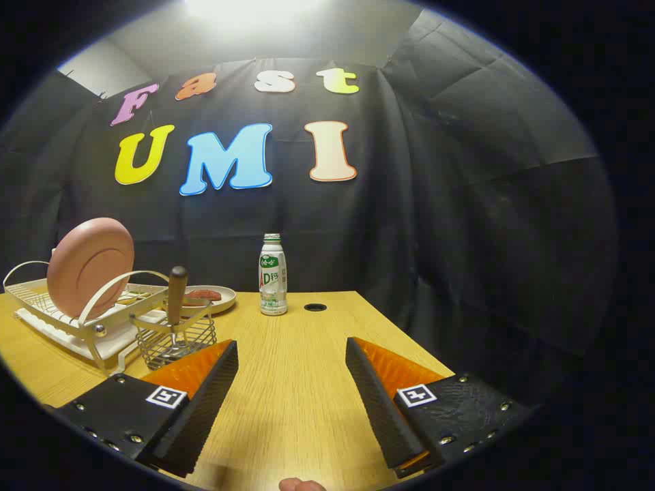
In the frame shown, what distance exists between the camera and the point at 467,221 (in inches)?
21.47

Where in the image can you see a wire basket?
[175,339]

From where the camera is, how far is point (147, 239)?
2.027 feet

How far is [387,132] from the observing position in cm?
77.1

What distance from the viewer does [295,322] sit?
38.8cm

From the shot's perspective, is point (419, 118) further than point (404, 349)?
Yes

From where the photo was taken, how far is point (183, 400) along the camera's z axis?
0.052 m

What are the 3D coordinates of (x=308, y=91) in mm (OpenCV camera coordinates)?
(-48, -769, 742)

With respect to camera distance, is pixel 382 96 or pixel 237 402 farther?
pixel 382 96

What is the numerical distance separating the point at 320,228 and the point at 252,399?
608 millimetres

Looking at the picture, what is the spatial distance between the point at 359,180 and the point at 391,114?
416mm

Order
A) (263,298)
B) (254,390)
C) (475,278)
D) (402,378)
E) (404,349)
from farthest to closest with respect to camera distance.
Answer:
1. (475,278)
2. (263,298)
3. (404,349)
4. (254,390)
5. (402,378)

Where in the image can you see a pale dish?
(228, 297)

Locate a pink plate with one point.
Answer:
[89,268]

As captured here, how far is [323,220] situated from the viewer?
717mm

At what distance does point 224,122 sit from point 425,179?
0.788 metres

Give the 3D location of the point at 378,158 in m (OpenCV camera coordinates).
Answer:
(0.198, -0.368, 0.760)

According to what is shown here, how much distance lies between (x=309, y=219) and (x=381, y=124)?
55.9 centimetres

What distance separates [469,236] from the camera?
0.537 metres

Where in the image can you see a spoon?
(177, 295)

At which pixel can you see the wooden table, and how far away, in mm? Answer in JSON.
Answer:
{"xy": [289, 381], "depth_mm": 195}

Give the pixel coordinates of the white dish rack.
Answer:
(77, 316)

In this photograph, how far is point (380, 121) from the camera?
0.774m
